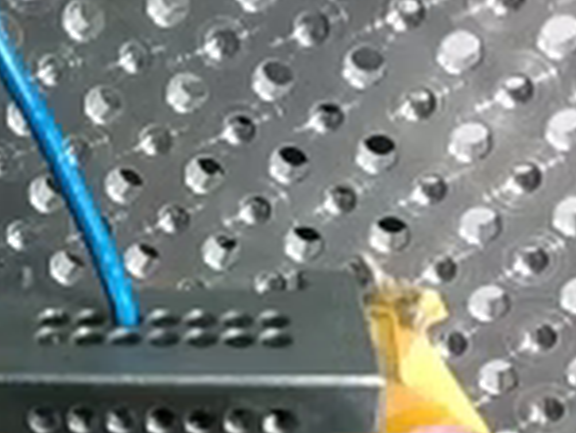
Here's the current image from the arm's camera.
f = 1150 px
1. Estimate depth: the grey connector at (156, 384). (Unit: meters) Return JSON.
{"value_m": 0.118}
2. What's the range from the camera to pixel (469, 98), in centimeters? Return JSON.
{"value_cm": 25.3}
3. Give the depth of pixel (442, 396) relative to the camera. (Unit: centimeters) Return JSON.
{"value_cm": 13.0}
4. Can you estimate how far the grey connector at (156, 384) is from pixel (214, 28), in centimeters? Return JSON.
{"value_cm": 14.6}
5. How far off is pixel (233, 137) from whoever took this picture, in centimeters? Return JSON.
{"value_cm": 26.4}
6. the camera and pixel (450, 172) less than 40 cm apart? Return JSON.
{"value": true}
